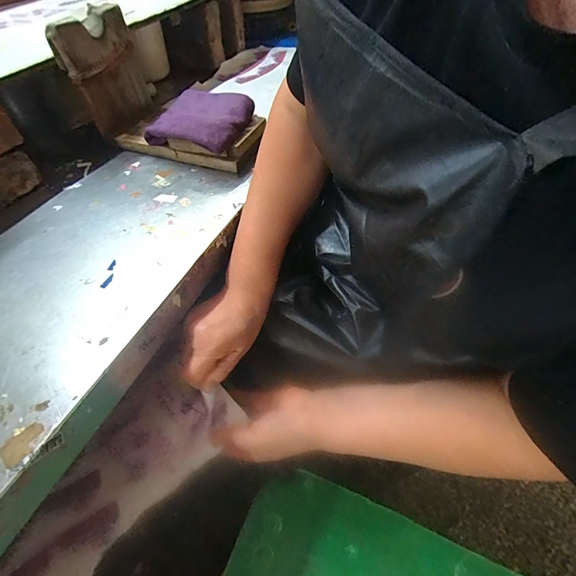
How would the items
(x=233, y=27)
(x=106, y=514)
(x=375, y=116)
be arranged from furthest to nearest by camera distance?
(x=233, y=27)
(x=106, y=514)
(x=375, y=116)

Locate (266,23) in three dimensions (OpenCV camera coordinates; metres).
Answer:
(-0.056, -0.684, 0.829)

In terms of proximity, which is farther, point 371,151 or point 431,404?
point 431,404

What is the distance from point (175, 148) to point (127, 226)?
0.495 ft

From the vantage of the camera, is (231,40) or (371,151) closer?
(371,151)

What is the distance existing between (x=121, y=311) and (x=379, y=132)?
0.270 meters

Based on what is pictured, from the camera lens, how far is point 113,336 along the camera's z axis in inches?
11.31

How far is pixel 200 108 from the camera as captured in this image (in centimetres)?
46.4

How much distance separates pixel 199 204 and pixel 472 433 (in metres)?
0.387

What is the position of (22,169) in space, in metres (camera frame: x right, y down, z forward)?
(-0.344, -0.153, 0.414)

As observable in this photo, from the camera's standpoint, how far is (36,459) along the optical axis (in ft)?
0.754

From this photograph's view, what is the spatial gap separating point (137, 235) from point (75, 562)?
34.6cm

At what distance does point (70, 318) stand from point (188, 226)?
154 millimetres

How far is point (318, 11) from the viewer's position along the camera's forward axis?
0.717 feet

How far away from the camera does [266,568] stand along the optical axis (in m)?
0.421

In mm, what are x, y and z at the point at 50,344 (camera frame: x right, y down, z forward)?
(-211, 50, 285)

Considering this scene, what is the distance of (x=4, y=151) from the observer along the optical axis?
0.390 meters

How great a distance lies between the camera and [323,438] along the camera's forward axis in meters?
0.336

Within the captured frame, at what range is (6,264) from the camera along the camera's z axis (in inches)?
13.74

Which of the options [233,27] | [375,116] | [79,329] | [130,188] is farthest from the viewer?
[233,27]

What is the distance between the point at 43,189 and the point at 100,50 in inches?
8.21

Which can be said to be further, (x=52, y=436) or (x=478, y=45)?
(x=52, y=436)

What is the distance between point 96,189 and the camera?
0.436m
